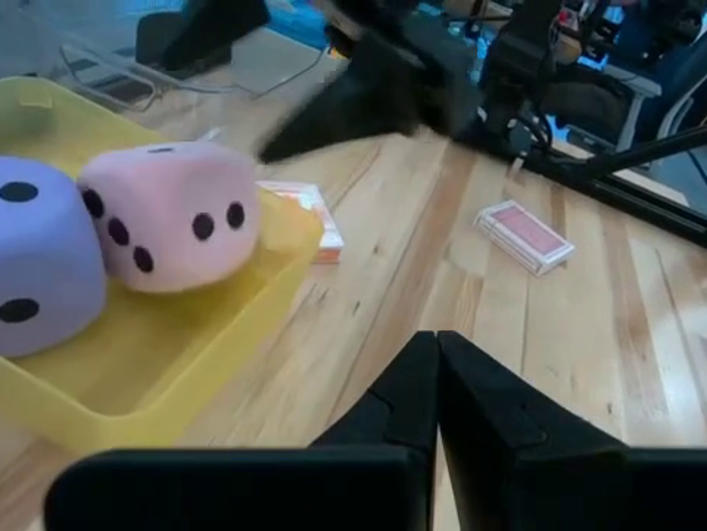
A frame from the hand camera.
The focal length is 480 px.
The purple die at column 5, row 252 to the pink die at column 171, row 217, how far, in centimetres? ~7.4 cm.
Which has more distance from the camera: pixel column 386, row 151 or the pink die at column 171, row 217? Pixel column 386, row 151.
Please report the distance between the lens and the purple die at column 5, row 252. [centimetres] ~23.1 cm.
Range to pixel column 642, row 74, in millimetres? ~1829 mm.
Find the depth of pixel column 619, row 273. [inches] ~20.2 in.
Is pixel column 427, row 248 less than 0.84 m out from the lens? Yep.
